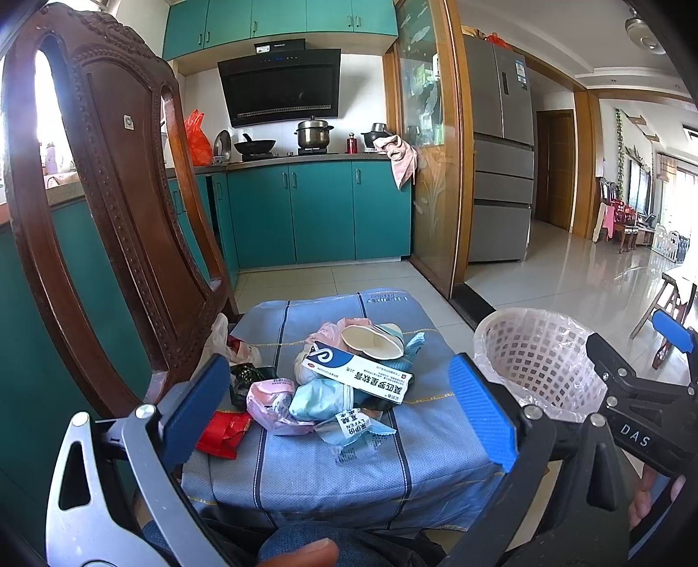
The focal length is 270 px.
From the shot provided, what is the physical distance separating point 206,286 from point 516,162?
2.164 m

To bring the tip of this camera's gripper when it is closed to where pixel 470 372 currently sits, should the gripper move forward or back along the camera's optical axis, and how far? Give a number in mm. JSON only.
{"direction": "back", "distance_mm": 43}

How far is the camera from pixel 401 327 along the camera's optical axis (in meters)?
0.493

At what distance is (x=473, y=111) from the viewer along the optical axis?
1409mm

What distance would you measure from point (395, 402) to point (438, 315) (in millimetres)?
1113

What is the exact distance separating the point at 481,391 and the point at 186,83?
2.751 metres

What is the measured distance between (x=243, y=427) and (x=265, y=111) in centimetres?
220.4

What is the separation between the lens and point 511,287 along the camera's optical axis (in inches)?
61.30

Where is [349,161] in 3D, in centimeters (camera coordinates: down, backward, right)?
(-78.7, -164.4, 7.6)

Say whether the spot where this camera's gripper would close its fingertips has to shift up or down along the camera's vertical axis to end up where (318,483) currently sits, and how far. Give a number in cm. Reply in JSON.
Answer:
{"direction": "down", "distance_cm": 18.5}

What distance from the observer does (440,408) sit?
12.10 inches

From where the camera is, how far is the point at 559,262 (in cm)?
193.7

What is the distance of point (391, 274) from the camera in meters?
1.788

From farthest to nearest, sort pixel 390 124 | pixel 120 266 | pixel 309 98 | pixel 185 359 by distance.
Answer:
1. pixel 390 124
2. pixel 309 98
3. pixel 185 359
4. pixel 120 266

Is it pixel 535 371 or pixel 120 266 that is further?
pixel 535 371

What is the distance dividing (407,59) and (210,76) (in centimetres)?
164.3

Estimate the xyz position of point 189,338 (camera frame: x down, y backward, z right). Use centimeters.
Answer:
(8.1, -33.3, -21.1)

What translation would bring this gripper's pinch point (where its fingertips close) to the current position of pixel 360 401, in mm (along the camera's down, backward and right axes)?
(114, -177, 27)

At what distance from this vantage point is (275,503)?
21.0cm

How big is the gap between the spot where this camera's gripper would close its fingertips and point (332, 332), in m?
0.284

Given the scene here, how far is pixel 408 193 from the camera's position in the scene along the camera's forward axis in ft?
5.818

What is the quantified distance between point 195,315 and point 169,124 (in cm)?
36.2

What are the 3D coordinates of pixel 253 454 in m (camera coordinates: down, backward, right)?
(0.209, -0.263, -0.102)

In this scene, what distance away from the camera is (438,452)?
247 mm

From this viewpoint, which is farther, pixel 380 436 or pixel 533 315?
pixel 533 315

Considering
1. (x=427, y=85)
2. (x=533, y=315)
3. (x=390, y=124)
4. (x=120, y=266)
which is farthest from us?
(x=390, y=124)

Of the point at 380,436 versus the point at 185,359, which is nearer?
the point at 380,436
